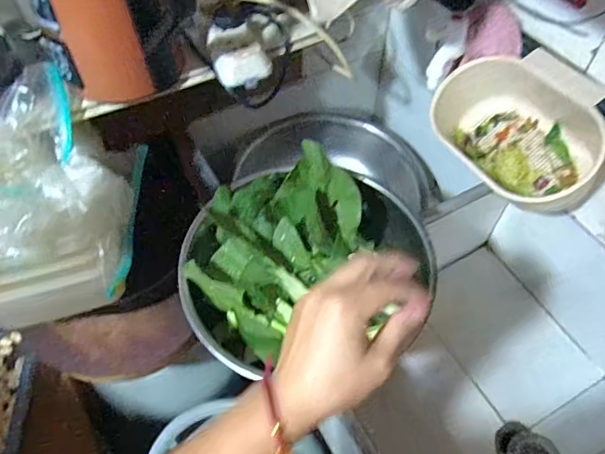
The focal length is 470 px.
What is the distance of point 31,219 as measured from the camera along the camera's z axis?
440 mm

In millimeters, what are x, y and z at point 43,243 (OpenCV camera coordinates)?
(-253, 16, 460)

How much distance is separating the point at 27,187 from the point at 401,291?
0.394m

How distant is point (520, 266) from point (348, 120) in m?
0.431

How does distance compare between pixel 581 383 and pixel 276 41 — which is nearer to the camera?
pixel 276 41

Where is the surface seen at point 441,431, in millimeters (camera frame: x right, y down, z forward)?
(214, 315, 725)

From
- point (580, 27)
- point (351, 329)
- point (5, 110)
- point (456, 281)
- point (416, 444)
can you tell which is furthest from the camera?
point (456, 281)

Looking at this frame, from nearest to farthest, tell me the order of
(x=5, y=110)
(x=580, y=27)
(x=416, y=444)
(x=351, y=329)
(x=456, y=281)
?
(x=351, y=329) → (x=5, y=110) → (x=580, y=27) → (x=416, y=444) → (x=456, y=281)

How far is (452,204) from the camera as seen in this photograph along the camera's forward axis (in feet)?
2.399

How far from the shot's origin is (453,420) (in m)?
0.733

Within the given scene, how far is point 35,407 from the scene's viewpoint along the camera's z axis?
757 millimetres

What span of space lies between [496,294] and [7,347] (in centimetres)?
90.0

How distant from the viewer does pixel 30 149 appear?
1.645ft

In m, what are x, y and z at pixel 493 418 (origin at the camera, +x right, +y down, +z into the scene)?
(0.298, 0.298, 0.734)

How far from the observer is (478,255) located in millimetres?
916

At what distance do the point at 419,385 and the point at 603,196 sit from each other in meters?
0.385

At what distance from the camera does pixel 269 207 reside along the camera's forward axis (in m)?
0.567

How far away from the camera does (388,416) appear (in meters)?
0.729

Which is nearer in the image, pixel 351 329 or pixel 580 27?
pixel 351 329

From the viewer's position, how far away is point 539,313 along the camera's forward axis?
0.842m

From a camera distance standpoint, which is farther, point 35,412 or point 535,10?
point 35,412

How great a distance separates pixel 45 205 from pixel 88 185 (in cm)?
5.3

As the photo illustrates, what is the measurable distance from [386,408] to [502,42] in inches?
22.02
